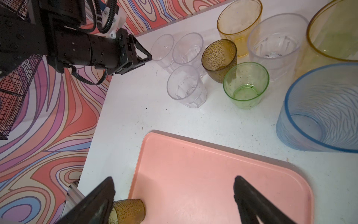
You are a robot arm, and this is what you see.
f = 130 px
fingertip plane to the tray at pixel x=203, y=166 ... 0.147 meters
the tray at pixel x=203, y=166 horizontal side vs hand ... right
